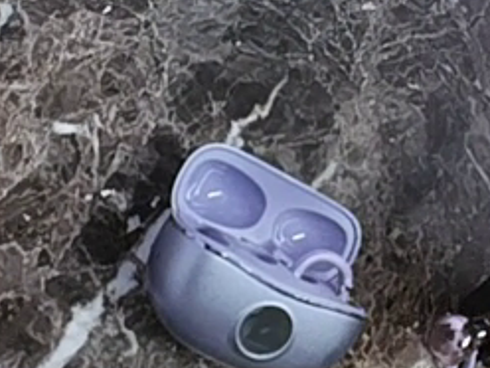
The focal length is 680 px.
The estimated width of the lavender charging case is 62 mm.
